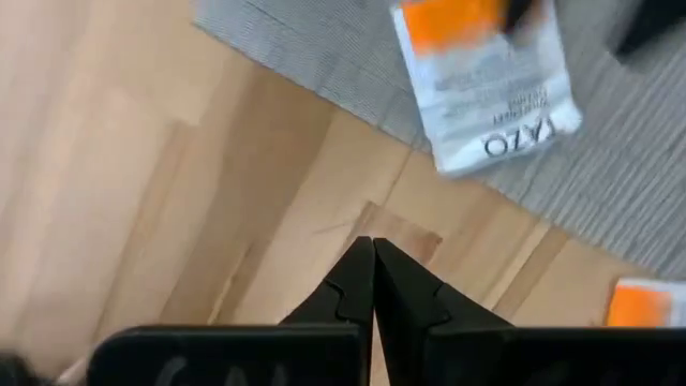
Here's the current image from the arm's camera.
[request] The spot at pixel column 491, row 314 vs the spot at pixel column 492, row 258: is the first one farther from the camera? Answer yes or no.
[reply] no
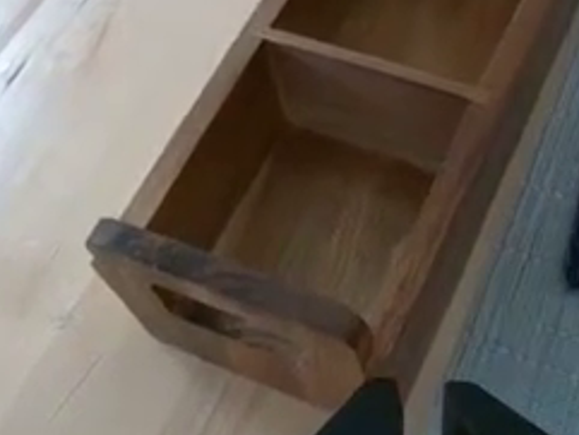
[request] The spot at pixel column 284, row 328 vs the spot at pixel column 474, row 10: is the first one farther from the camera? Answer yes or no.
[reply] no
